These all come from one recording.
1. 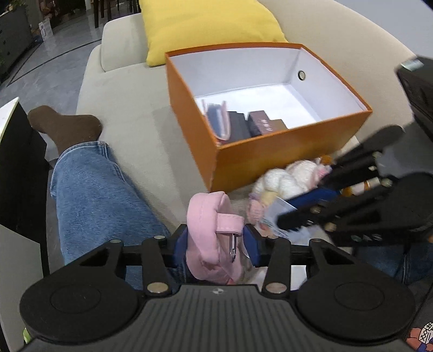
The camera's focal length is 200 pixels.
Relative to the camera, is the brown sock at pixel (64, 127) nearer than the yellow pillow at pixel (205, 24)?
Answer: yes
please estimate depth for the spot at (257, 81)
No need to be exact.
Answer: approx. 40 centimetres
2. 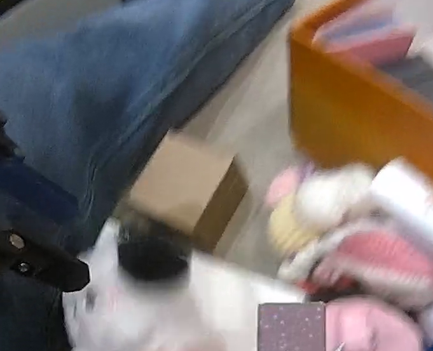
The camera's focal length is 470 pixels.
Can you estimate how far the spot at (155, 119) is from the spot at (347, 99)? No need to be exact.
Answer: approx. 15 centimetres
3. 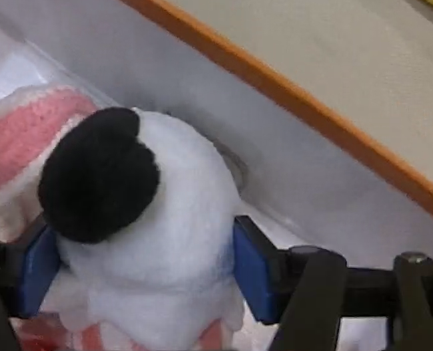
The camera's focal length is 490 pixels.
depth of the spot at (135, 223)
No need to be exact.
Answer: approx. 12 centimetres
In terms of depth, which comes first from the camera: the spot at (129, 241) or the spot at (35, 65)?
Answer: the spot at (129, 241)
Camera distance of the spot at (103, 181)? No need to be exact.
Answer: approx. 12 centimetres
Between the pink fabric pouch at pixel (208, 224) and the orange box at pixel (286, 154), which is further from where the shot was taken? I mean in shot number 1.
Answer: the orange box
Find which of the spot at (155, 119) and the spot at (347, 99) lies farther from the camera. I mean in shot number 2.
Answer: the spot at (155, 119)
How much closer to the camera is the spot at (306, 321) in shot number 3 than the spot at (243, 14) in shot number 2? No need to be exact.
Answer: 34 centimetres
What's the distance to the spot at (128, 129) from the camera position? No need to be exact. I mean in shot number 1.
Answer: approx. 35 centimetres
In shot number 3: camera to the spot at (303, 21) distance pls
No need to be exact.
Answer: approx. 28 centimetres
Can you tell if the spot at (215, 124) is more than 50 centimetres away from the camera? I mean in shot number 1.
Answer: no
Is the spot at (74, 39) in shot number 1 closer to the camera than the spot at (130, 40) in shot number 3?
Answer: no
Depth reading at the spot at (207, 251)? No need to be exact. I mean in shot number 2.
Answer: approx. 32 centimetres
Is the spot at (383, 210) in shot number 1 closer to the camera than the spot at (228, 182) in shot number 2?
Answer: yes
